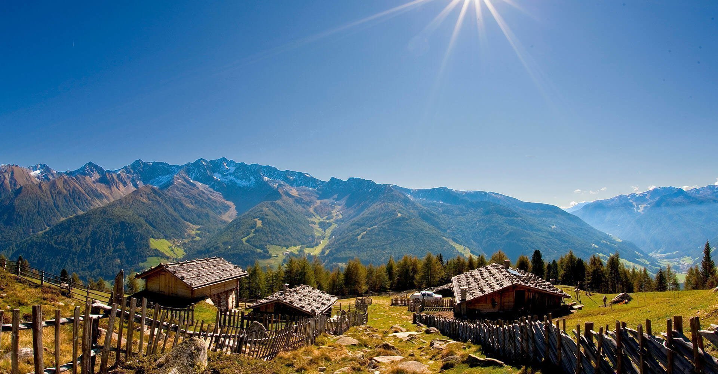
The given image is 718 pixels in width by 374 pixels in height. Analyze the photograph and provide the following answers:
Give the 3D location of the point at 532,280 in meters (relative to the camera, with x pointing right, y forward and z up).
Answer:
(22.00, 38.59, -11.84)

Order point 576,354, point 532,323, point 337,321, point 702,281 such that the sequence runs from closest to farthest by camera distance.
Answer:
point 576,354 < point 532,323 < point 337,321 < point 702,281

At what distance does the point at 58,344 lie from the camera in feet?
21.4

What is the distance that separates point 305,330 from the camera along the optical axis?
62.1ft

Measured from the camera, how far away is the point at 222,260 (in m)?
45.8

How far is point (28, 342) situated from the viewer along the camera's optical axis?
1162 cm

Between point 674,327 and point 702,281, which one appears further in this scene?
point 702,281

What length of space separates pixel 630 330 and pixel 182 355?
11804 mm

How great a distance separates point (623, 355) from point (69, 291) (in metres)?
41.0

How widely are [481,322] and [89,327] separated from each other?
19.5 m

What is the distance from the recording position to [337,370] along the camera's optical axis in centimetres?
1388

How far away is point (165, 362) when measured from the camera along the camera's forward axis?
8.38 meters

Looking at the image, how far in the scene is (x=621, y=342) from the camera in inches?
305

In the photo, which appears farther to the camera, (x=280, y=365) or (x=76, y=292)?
(x=76, y=292)

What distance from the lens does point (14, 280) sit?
2619 centimetres

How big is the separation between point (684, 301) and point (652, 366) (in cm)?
2620

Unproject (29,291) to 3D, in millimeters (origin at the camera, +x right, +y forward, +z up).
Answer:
(-25848, 23844, -8225)

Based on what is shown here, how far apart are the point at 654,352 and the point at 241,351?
13805 millimetres

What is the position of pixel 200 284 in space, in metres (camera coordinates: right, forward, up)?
(-18.41, 35.34, -11.32)

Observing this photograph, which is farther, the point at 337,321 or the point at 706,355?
the point at 337,321

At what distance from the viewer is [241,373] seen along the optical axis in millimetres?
10086

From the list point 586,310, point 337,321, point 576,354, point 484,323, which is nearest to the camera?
point 576,354

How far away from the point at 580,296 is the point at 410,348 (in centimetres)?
3983
